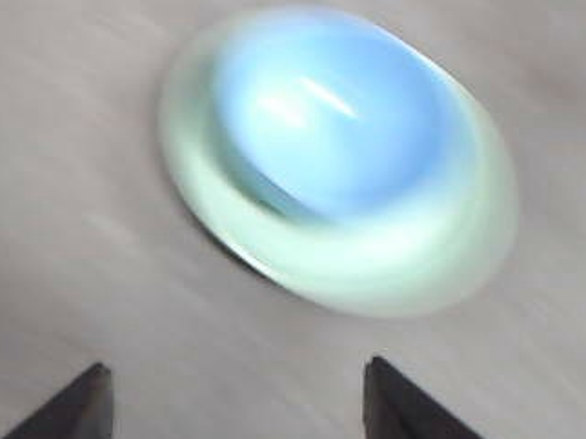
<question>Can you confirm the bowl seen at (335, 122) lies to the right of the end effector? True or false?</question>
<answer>true</answer>
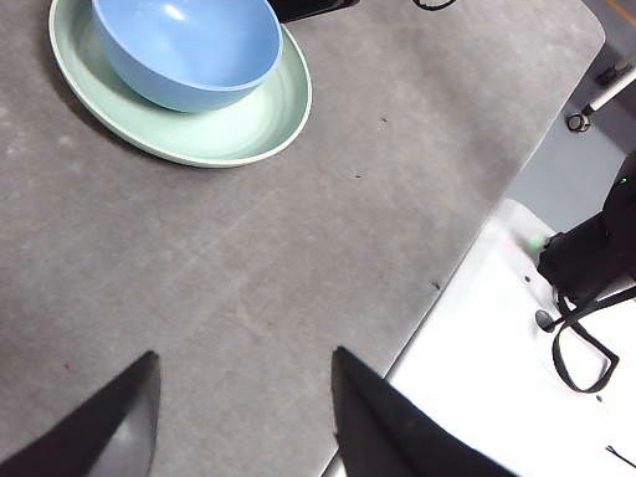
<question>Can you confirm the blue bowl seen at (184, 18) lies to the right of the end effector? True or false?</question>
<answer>false</answer>
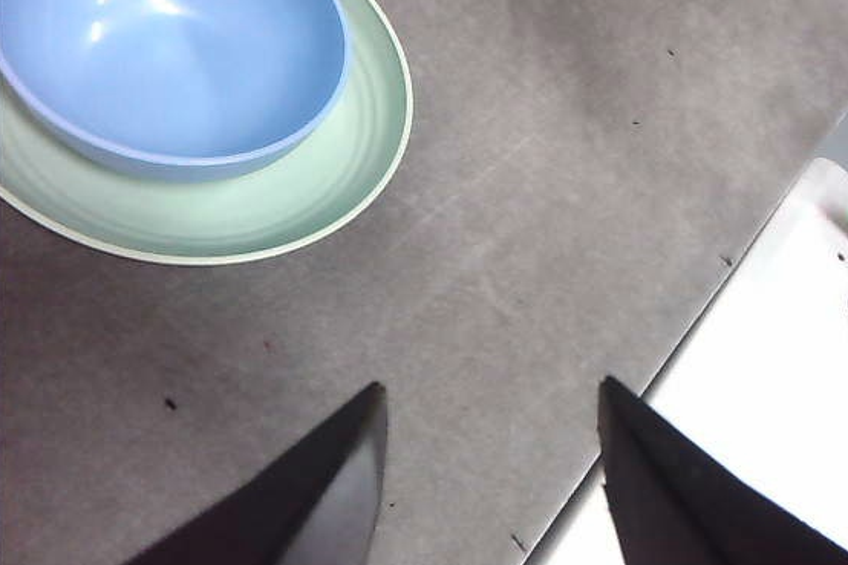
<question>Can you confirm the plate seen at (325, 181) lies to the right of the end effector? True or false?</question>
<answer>false</answer>
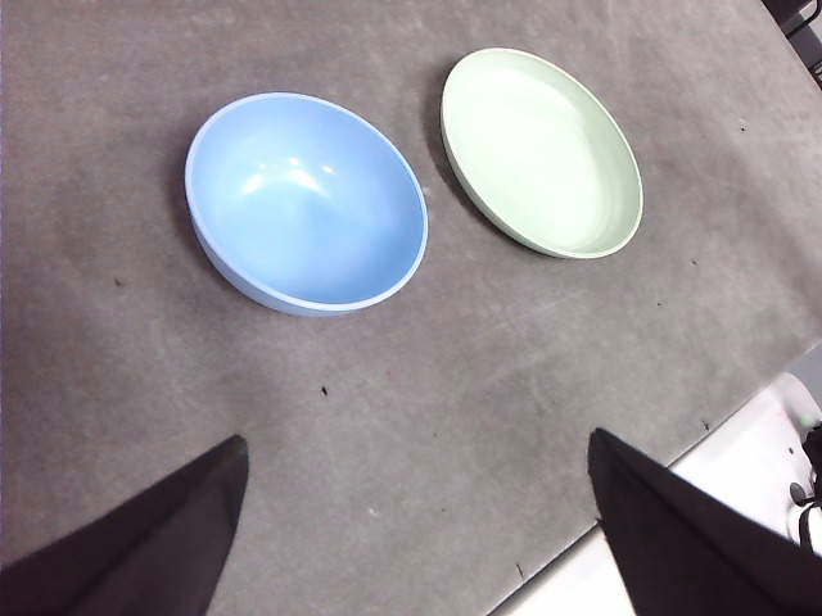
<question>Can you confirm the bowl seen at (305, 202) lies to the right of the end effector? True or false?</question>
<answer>false</answer>
